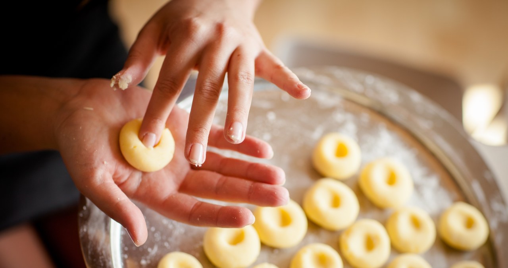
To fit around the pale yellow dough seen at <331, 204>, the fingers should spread 42 mm.
